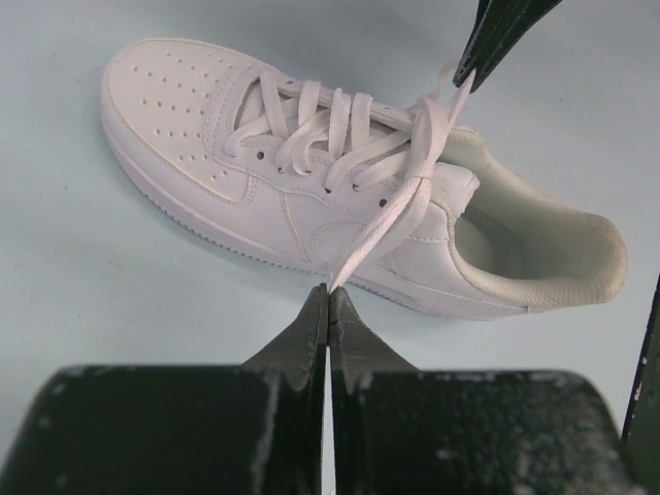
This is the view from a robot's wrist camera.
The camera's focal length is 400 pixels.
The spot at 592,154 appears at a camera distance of 13 in.
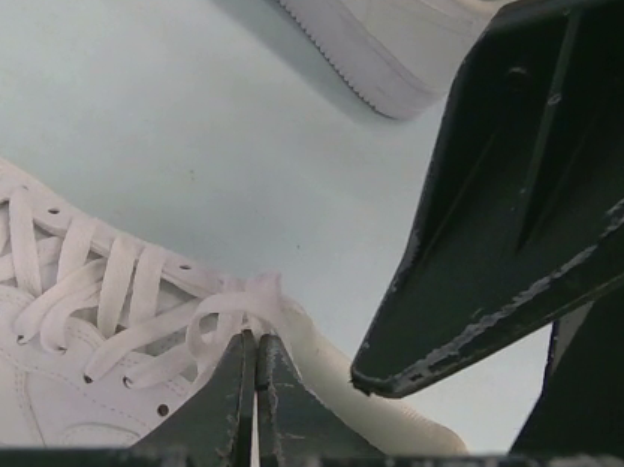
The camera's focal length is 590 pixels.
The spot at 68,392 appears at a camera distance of 7 in.
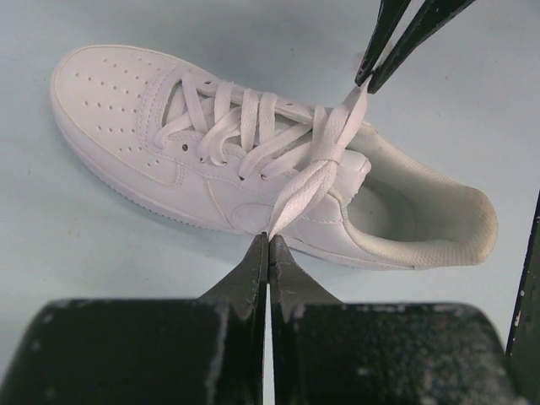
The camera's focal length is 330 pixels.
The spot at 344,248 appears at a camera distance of 7 in.
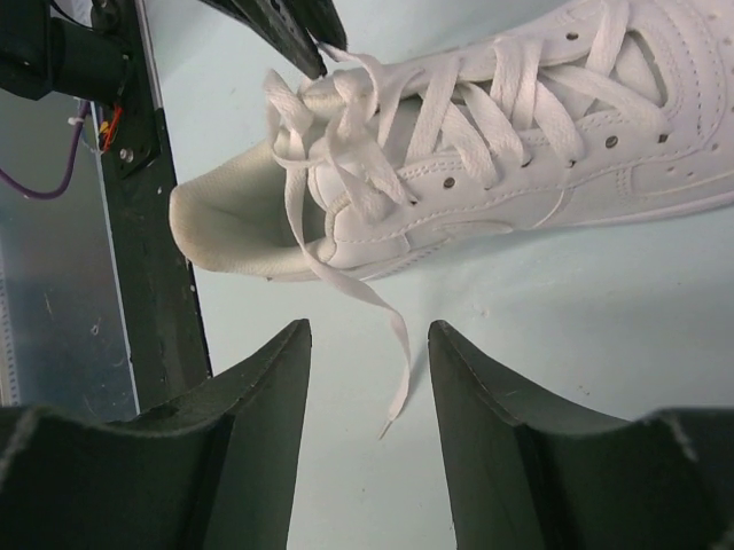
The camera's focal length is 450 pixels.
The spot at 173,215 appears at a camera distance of 8 in.
